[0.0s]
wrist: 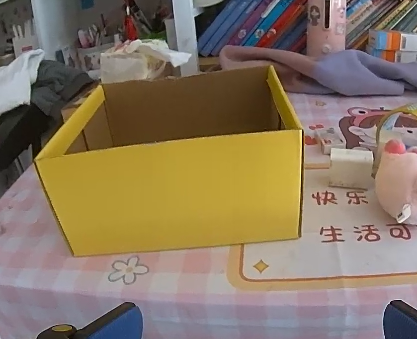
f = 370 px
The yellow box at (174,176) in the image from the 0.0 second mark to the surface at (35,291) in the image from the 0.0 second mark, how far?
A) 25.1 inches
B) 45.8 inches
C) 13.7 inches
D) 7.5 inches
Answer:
D) 7.5 inches
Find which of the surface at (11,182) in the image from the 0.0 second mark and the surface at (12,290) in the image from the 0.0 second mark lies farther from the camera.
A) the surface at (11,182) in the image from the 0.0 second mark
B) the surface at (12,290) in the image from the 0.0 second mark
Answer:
A) the surface at (11,182) in the image from the 0.0 second mark
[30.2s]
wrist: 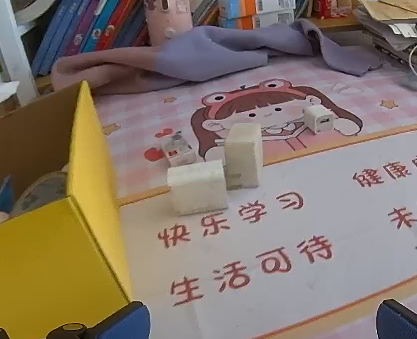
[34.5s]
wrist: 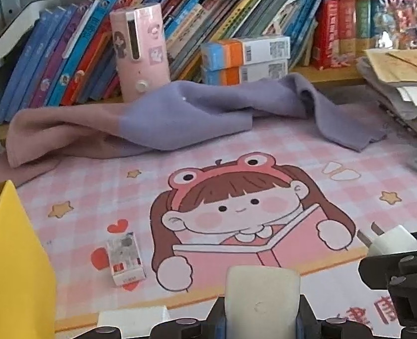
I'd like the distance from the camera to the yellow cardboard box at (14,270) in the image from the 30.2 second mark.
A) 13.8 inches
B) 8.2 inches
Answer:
B) 8.2 inches
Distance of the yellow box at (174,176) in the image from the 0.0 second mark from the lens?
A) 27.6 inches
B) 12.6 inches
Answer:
B) 12.6 inches
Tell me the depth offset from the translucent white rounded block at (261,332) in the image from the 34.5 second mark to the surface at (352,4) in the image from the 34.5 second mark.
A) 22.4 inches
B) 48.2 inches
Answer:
A) 22.4 inches
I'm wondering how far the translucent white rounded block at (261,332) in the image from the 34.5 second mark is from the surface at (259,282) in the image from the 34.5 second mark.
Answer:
0.8 inches
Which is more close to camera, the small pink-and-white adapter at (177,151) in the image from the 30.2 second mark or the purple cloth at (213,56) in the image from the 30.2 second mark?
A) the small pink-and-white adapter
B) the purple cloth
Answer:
A) the small pink-and-white adapter
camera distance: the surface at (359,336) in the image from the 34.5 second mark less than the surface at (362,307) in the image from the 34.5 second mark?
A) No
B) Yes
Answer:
B) Yes
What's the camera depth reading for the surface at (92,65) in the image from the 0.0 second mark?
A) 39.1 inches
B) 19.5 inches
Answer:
A) 39.1 inches
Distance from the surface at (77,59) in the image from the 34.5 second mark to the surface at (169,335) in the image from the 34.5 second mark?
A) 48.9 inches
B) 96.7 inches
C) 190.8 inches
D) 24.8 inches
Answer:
D) 24.8 inches
